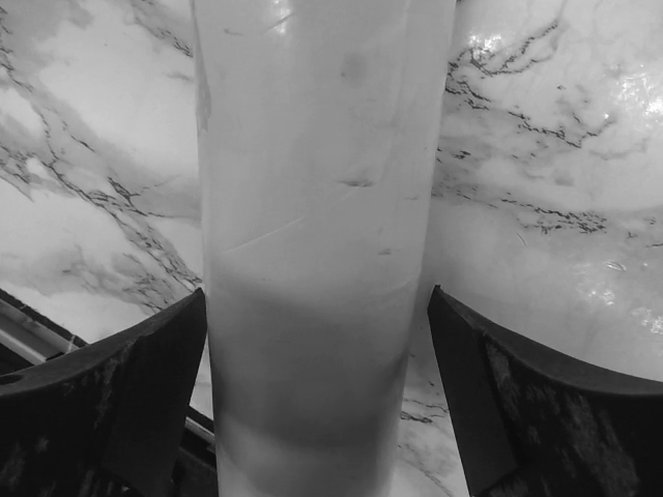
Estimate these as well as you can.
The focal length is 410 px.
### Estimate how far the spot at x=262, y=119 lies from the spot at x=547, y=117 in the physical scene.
8.5 cm

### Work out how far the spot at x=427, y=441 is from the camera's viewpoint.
17.4 cm

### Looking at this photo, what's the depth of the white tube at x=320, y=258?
10.9 cm

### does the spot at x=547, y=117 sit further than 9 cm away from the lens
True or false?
true

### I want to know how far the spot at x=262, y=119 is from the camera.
10.0 cm

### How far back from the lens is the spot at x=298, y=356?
11.6 cm

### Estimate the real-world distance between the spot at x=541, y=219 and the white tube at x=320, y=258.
7.5 cm

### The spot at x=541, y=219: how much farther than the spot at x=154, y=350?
2.6 cm

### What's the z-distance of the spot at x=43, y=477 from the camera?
6.7 cm

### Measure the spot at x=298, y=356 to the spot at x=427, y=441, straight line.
9.3 cm

